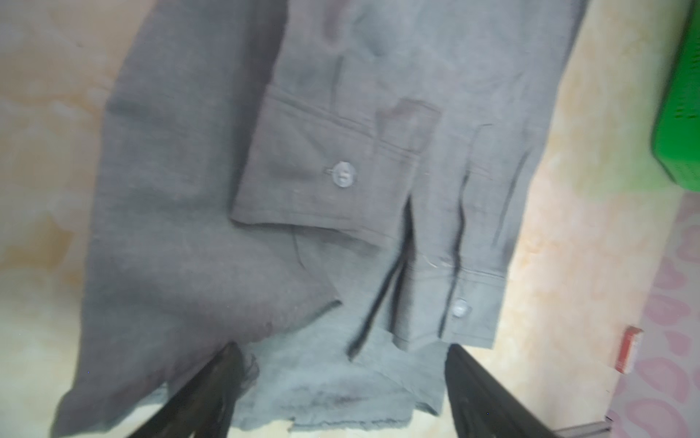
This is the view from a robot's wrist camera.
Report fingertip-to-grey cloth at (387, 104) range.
The distance from the fingertips to the grey cloth at (387, 104) is 117 mm.
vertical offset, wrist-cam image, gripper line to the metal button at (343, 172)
To bring the jaws onto the metal button at (343, 172) vertically in the wrist view, the gripper should travel 52 mm up.
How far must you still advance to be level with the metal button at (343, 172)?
Depth-wise, along the approach, the metal button at (343, 172) lies in front of the fingers by 59 mm.
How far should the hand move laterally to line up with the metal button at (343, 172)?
The horizontal offset in the image from the tool tip to the metal button at (343, 172) is 3 mm to the right.
